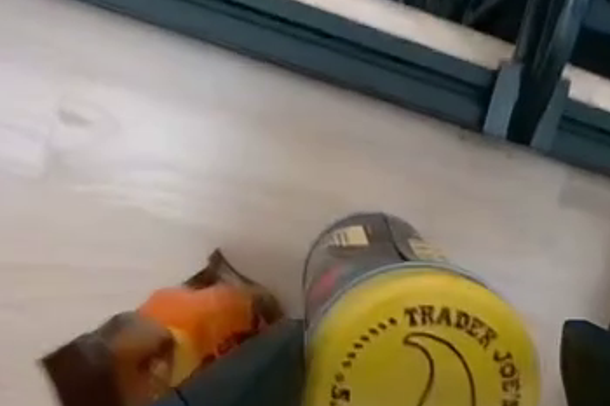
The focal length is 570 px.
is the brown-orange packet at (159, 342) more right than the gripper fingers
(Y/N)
N.
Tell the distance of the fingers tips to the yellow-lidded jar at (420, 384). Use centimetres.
1.1 centimetres.
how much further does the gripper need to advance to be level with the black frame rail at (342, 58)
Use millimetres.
100 millimetres.
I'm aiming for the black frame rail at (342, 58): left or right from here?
Left.
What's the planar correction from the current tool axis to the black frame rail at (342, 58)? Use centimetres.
2.3 centimetres left / 4.7 centimetres up.
